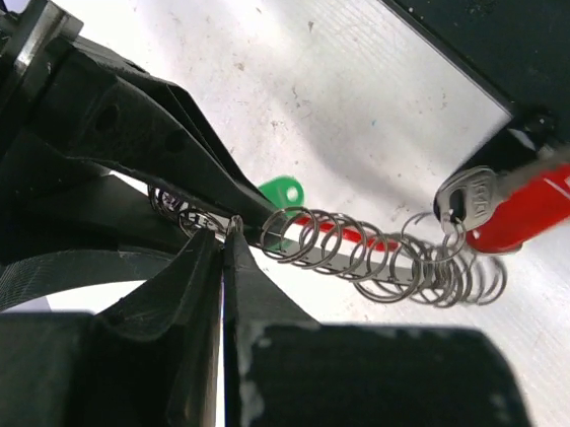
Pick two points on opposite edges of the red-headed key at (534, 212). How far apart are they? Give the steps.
True size ~ 1.8 cm
Opposite edges: (521, 187), (545, 231)
Apparent size = sqrt((545 - 521)**2 + (231 - 187)**2) = 50 px
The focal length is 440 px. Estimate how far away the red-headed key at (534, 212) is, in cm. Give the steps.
Distance = focal length * true size / apparent size = 440 * 1.8 / 50 = 15.8 cm
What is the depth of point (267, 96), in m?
0.32
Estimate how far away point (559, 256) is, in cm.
19.8
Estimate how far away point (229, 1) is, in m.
0.34
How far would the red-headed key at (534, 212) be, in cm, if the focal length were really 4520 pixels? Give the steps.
Distance = focal length * true size / apparent size = 4520 * 1.8 / 50 = 162.7 cm
